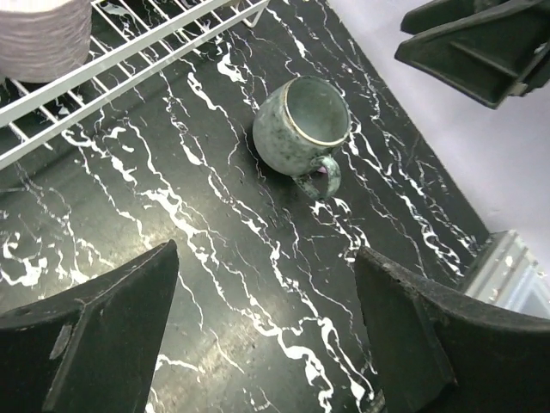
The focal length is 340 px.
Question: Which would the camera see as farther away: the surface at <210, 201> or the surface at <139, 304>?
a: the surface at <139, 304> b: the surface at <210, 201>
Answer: b

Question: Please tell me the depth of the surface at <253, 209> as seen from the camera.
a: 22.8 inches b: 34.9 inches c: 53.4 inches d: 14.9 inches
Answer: d

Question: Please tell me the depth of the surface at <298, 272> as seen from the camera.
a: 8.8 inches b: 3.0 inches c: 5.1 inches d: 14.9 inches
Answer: d

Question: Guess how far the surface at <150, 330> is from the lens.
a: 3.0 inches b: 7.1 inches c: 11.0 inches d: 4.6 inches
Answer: d

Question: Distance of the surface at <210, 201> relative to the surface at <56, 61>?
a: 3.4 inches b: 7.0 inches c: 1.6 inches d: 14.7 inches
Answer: b

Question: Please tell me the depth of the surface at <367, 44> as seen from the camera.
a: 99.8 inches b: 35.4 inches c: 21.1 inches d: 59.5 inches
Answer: c

